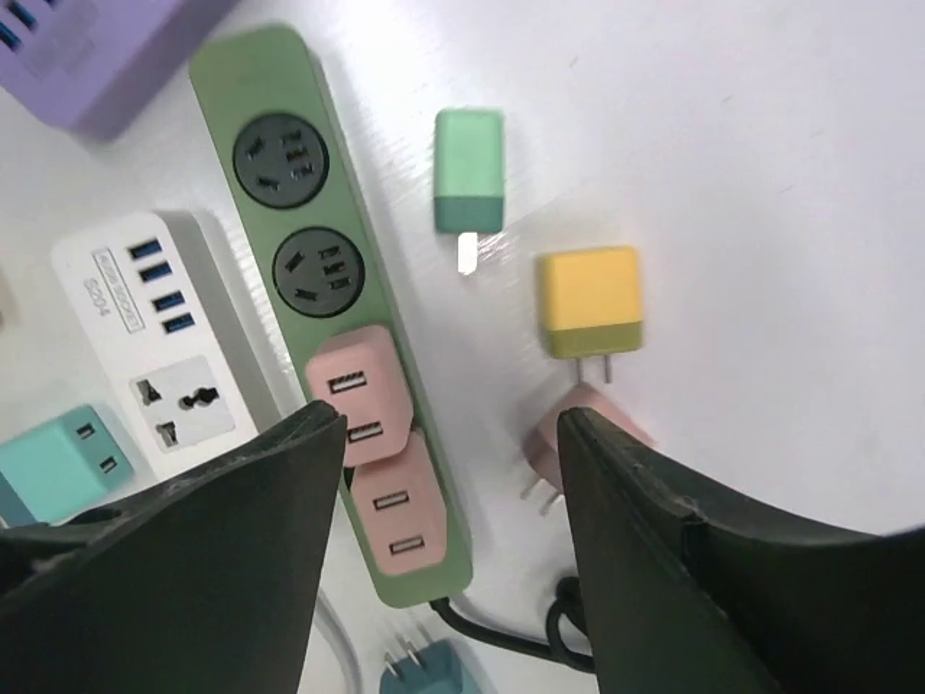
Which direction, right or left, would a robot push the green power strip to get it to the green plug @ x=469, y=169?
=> right
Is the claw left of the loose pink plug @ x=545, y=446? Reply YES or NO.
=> YES
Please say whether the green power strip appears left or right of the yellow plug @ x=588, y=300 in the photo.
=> left
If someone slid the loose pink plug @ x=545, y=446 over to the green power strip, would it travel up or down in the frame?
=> up
